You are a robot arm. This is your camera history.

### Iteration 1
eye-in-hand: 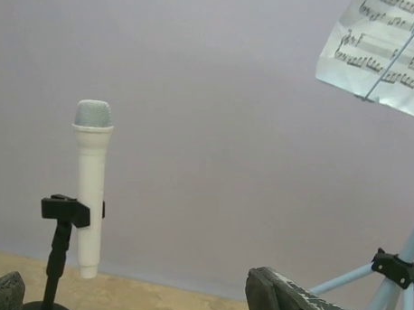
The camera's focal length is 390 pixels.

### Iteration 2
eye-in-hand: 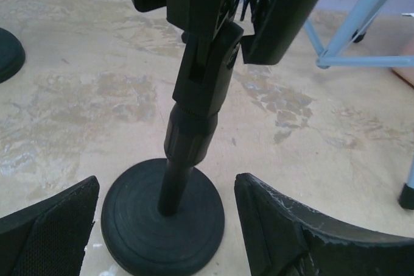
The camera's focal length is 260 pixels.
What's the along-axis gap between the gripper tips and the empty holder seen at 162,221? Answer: The empty holder seen at 162,221: 1.3 cm.
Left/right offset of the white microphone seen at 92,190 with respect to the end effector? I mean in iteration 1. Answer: 7.8 cm left, approximately.
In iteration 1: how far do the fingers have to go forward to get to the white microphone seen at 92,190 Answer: Approx. 26.7 cm.
